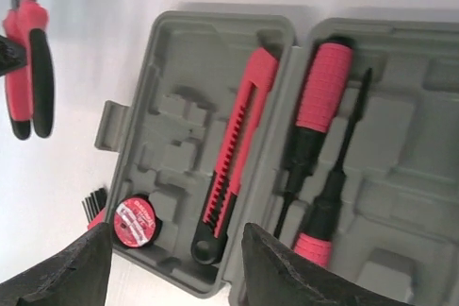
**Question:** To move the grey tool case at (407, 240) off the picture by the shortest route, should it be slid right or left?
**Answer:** Right

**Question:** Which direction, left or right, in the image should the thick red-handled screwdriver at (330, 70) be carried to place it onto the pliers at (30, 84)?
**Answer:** Left

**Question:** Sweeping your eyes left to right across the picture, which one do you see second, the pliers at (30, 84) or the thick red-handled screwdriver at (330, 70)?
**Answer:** The thick red-handled screwdriver

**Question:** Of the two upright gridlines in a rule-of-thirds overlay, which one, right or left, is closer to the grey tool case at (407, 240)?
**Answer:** Right

